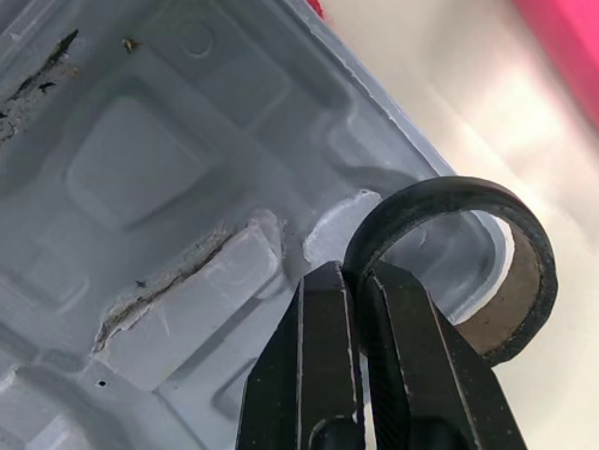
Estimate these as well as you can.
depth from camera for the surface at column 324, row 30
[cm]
10.9 cm
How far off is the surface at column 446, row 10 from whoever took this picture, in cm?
11.6 cm
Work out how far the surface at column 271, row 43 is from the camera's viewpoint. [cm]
10.7 cm
